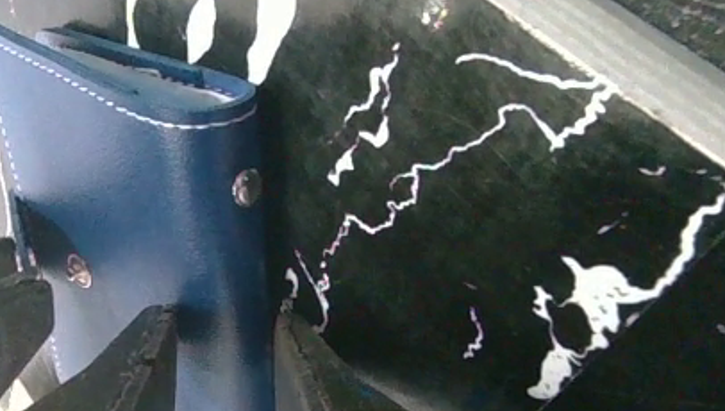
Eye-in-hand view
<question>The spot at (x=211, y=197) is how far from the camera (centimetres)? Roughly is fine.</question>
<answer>about 13 cm</answer>
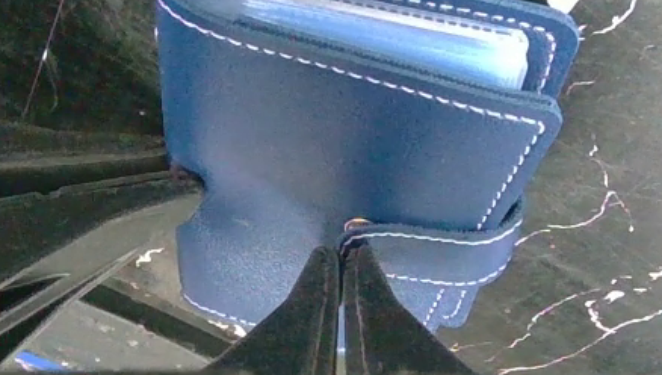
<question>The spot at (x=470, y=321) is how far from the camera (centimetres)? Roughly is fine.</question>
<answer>about 19 cm</answer>
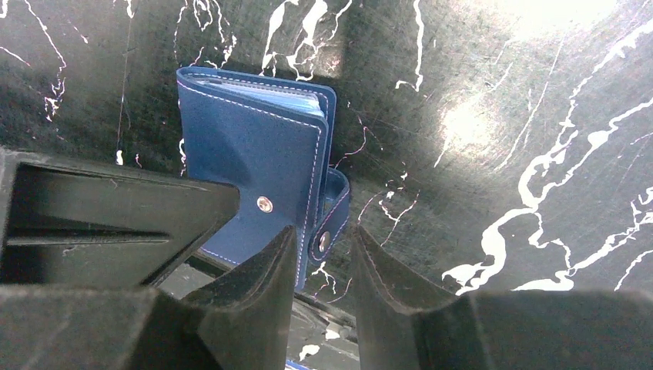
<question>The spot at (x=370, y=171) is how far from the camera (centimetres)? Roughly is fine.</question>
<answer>about 17 cm</answer>
